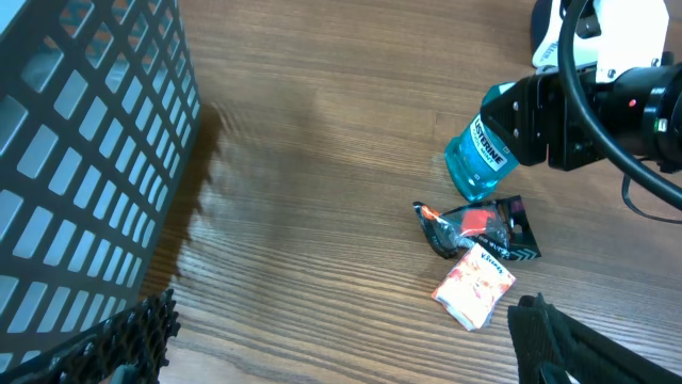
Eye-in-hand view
Operator: If this picture were projected onto a screen, which side would the packet seen at <480, 281> be on for the audience in front: right or left?
Robot: right
Operator: If the photo were flipped upside down, which of the blue bottle seen at <482, 161> or the packet seen at <480, 281> would end up nearer the top edge?
Robot: the packet
